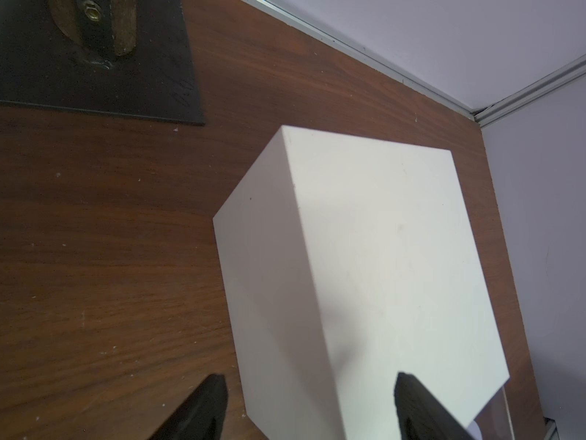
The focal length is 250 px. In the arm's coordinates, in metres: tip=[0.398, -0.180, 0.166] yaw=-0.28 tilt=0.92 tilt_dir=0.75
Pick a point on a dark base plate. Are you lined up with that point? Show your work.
Dark base plate: pixel (85, 61)
Going straight down, the gripper lands at: (213, 340)
Error right in the image ≈ -0.119 m
Error up in the image ≈ 0.201 m
Image right, in the arm's axes = (cos(yaw), sin(yaw)) = (cos(-0.28), sin(-0.28)) = (0.961, -0.276)
Image up, in the arm's axes = (-sin(yaw), cos(yaw)) = (0.276, 0.961)
Move = error right × image right + error up × image up = -0.119 × (0.961, -0.276) + 0.201 × (0.276, 0.961) = (-0.059, 0.226) m
New position = tip + move = (0.398, -0.180) + (-0.059, 0.226) = (0.339, 0.046) m
Length of the move = √((-0.059)² + 0.226²) = 0.234 m
Lined up (within 0.02 m)? 0.234 ≥ 0.02, so no
